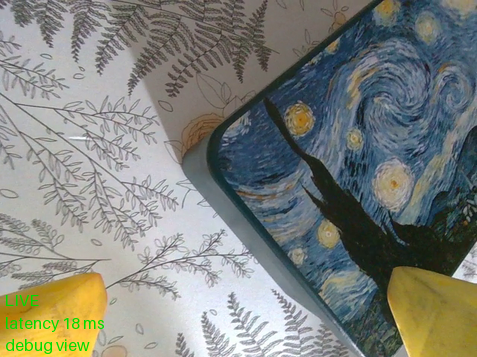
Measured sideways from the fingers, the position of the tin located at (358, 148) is 0.05m right.
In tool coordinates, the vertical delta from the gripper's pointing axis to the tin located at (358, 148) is 0.03m up.
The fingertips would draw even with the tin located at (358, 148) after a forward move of 0.05m.
